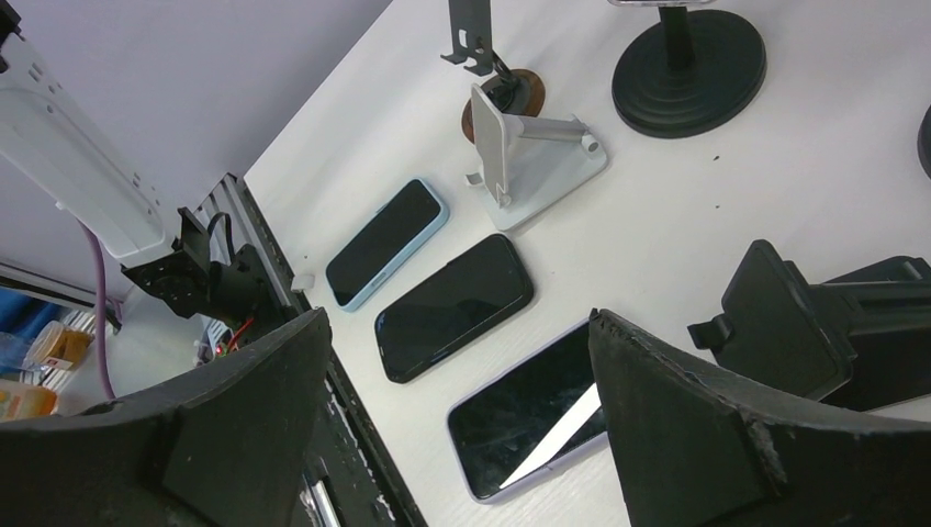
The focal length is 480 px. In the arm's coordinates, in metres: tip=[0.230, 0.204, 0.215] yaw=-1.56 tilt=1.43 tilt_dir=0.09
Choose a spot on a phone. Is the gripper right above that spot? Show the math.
Phone: pixel (477, 291)
Going straight down, the gripper lands at: (625, 428)
Offset right in the image ≈ -0.101 m
Offset up in the image ≈ 0.120 m
Image right, in the arm's axes = (cos(yaw), sin(yaw)) = (cos(-1.56), sin(-1.56)) = (0.011, -1.000)
Image up, in the arm's axes = (-sin(yaw), cos(yaw)) = (1.000, 0.011)
Move = offset right × image right + offset up × image up = -0.101 × (0.011, -1.000) + 0.120 × (1.000, 0.011) = (0.119, 0.102) m
Goal = tip + move = (0.230, 0.204) + (0.119, 0.102) = (0.349, 0.306) m
Length of the move = √(0.119² + 0.102²) = 0.157 m
Lined up (within 0.02 m)? 0.157 ≥ 0.02, so no
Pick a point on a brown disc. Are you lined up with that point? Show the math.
Brown disc: pixel (538, 92)
Going straight down, the gripper lands at: (625, 428)
Offset right in the image ≈ -0.027 m
Offset up in the image ≈ 0.317 m
Image right, in the arm's axes = (cos(yaw), sin(yaw)) = (cos(-1.56), sin(-1.56)) = (0.011, -1.000)
Image up, in the arm's axes = (-sin(yaw), cos(yaw)) = (1.000, 0.011)
Move = offset right × image right + offset up × image up = -0.027 × (0.011, -1.000) + 0.317 × (1.000, 0.011) = (0.317, 0.030) m
Goal = tip + move = (0.230, 0.204) + (0.317, 0.030) = (0.547, 0.234) m
Length of the move = √(0.317² + 0.030²) = 0.318 m
Lined up (within 0.02 m)? 0.318 ≥ 0.02, so no
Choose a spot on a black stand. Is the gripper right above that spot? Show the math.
Black stand: pixel (690, 71)
Going straight down, the gripper lands at: (625, 428)
Offset right in the image ≈ 0.100 m
Offset up in the image ≈ 0.255 m
Image right, in the arm's axes = (cos(yaw), sin(yaw)) = (cos(-1.56), sin(-1.56)) = (0.011, -1.000)
Image up, in the arm's axes = (-sin(yaw), cos(yaw)) = (1.000, 0.011)
Move = offset right × image right + offset up × image up = 0.100 × (0.011, -1.000) + 0.255 × (1.000, 0.011) = (0.256, -0.097) m
Goal = tip + move = (0.230, 0.204) + (0.256, -0.097) = (0.486, 0.107) m
Length of the move = √(0.256² + (-0.097)²) = 0.274 m
Lined up (within 0.02 m)? 0.274 ≥ 0.02, so no
